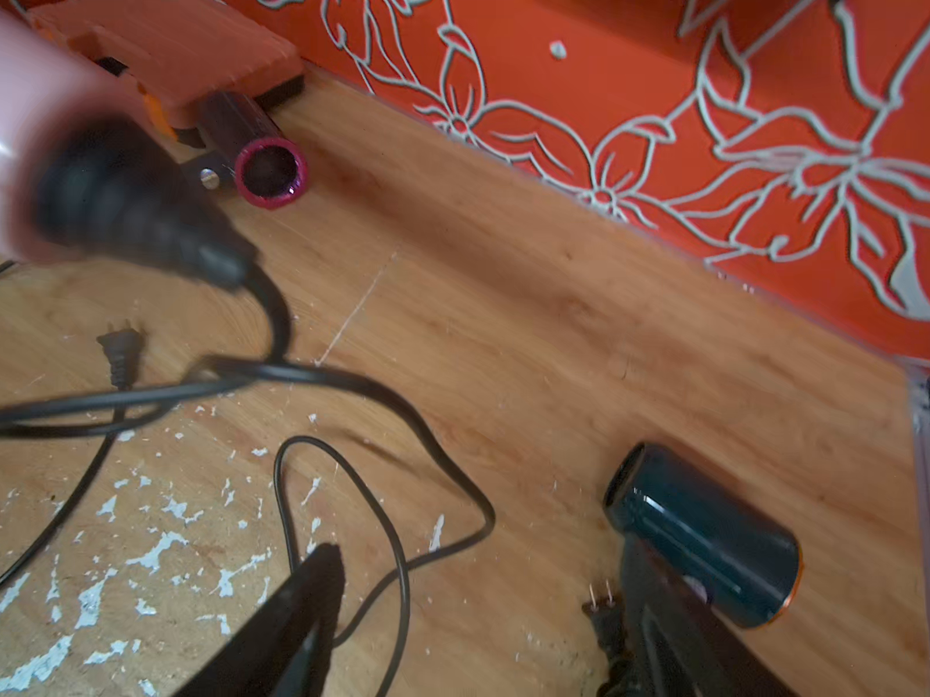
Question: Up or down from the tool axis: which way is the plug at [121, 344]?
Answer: down

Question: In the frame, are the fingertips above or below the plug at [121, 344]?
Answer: below

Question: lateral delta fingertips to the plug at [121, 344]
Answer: 30.8 centimeters to the left

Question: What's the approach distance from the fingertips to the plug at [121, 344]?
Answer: 22.7 centimeters

